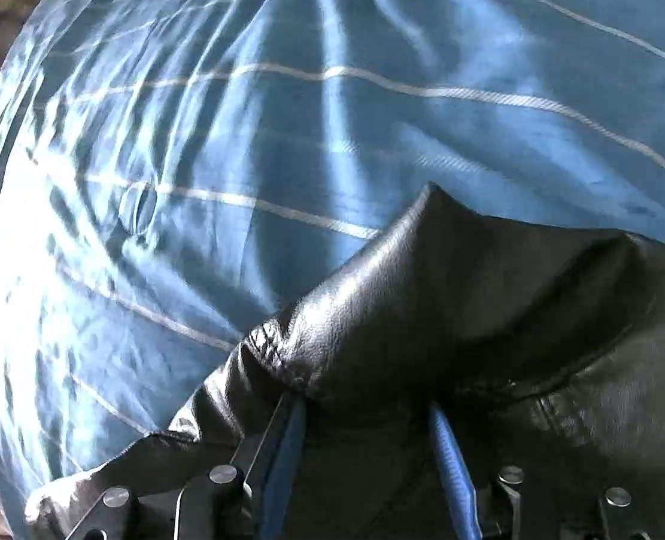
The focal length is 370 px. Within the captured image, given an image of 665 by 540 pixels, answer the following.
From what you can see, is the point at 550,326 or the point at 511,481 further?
the point at 550,326

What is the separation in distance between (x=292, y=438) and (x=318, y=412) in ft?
0.06

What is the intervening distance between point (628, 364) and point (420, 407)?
0.07 m

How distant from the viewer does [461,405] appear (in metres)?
0.11

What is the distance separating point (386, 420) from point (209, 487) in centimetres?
6.7

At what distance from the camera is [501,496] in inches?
2.50

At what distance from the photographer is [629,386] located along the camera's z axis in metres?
0.09

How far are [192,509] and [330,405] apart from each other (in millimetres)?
63

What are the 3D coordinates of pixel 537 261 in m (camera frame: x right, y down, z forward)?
(0.060, -0.004, 0.098)

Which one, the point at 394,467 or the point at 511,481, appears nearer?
the point at 511,481

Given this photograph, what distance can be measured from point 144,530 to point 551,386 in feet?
0.42

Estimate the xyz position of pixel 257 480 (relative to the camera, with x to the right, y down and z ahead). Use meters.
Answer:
(-0.019, 0.049, 0.076)

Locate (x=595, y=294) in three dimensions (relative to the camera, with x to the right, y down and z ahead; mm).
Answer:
(82, 5, 94)

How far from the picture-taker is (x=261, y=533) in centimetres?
6.3

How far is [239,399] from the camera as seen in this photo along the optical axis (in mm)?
117

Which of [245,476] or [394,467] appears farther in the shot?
[394,467]

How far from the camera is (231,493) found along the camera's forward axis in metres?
0.07

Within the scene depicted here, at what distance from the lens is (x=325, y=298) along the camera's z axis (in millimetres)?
110

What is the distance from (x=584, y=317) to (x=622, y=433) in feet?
0.15

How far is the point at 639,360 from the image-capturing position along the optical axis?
89 millimetres

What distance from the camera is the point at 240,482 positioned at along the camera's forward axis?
0.240 ft
